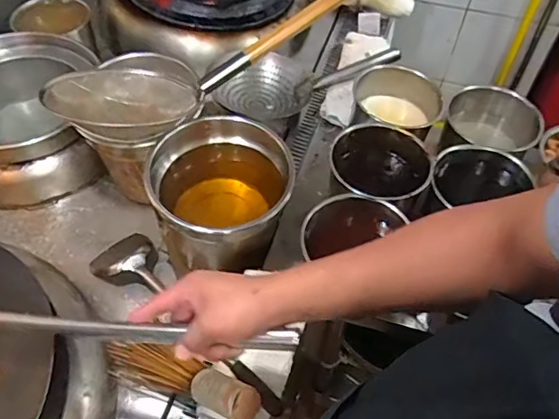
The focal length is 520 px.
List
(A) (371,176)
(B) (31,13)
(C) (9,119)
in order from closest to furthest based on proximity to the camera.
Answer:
(A) (371,176)
(C) (9,119)
(B) (31,13)

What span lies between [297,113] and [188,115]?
1.135 ft

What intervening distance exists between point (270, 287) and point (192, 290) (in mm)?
84

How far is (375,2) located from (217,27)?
38.7 centimetres

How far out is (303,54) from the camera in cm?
134.4

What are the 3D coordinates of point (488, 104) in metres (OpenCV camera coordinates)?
(0.414, -0.209, 1.022)

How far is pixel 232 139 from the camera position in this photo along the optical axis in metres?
0.899

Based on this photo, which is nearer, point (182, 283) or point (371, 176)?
point (182, 283)

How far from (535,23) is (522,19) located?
4.3 centimetres

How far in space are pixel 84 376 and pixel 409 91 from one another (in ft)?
2.579

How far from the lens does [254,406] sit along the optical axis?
672 millimetres

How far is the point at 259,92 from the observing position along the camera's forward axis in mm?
1184

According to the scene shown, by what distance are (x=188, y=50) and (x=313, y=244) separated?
2.045 feet

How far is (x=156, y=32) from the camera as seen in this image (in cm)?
119.4

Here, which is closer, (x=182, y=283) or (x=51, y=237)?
(x=182, y=283)

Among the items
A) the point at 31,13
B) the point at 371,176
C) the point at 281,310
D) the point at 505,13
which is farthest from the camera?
the point at 505,13

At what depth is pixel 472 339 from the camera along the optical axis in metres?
0.319

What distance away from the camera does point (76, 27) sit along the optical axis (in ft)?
3.911

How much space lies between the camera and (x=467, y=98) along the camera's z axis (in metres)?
1.022

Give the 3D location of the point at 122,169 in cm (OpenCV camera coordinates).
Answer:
(-28.7, -7.3, 94.2)

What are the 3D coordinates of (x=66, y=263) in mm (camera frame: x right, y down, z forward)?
(-387, 98, 936)

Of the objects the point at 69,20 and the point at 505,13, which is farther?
the point at 505,13

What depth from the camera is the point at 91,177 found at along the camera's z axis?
3.399ft
